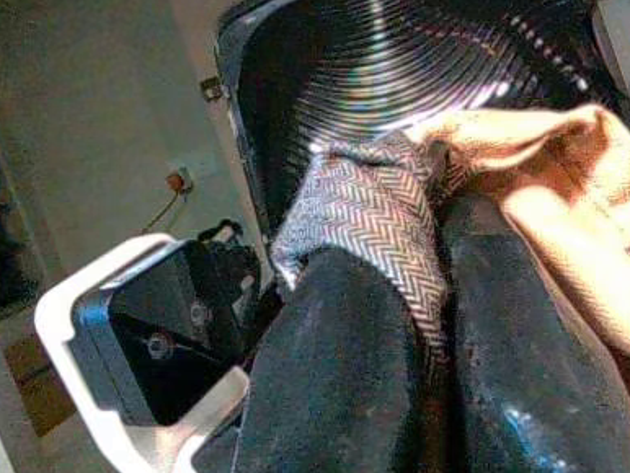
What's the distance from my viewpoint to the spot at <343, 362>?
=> ~6.2 centimeters.
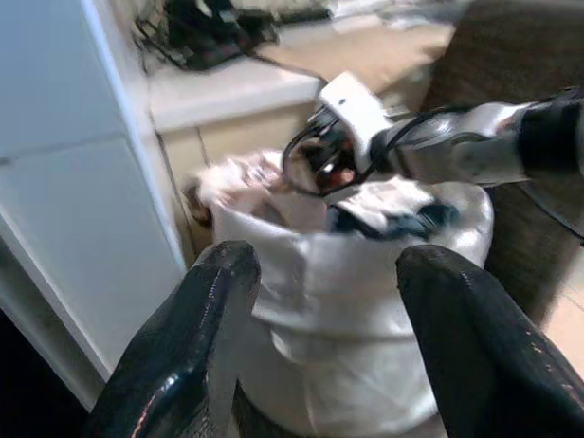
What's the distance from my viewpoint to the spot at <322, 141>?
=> ~37.4 centimeters.
